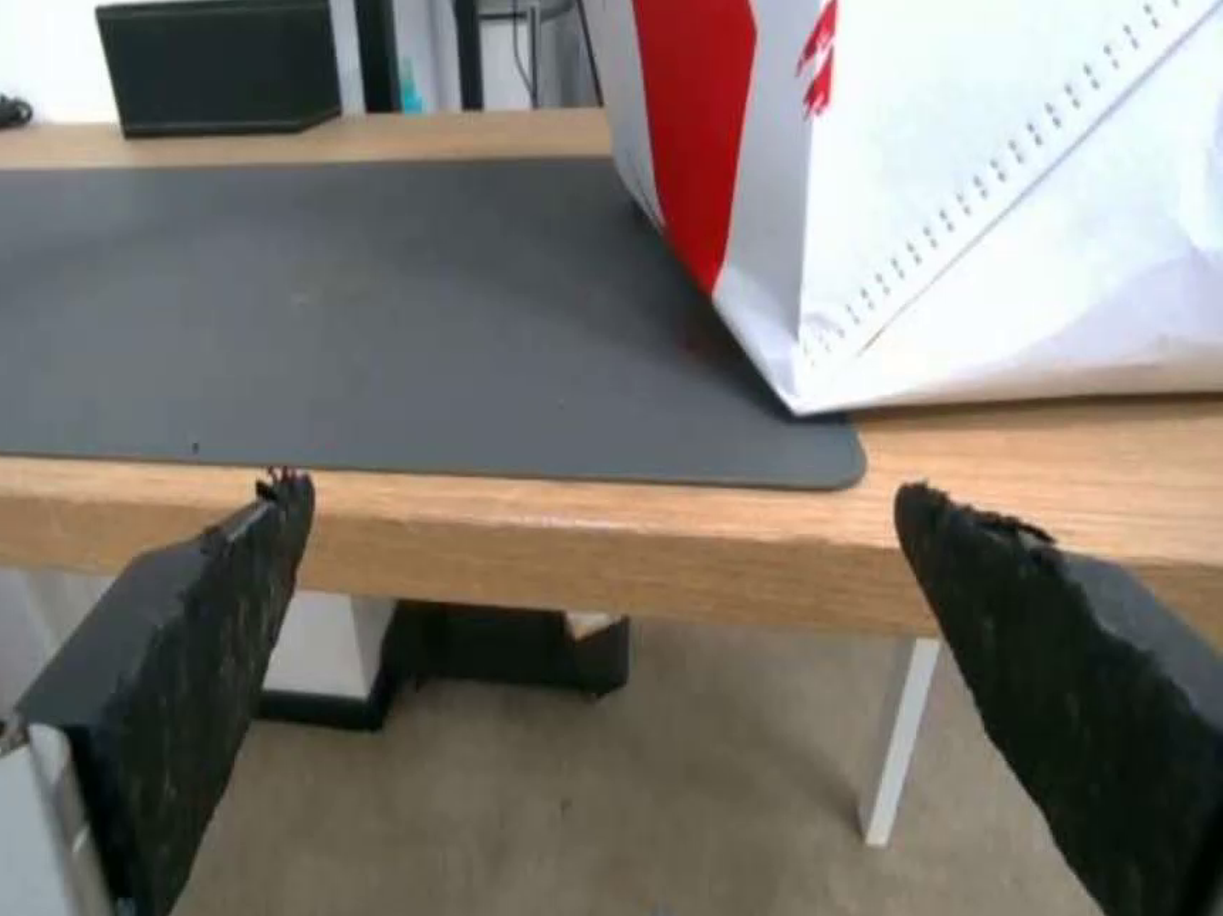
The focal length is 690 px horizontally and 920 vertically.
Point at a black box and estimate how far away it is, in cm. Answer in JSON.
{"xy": [245, 64], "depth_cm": 69.8}
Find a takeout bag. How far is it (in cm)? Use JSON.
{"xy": [926, 192], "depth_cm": 19.5}
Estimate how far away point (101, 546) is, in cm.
23.0
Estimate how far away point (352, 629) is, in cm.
117.6
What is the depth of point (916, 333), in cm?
20.7
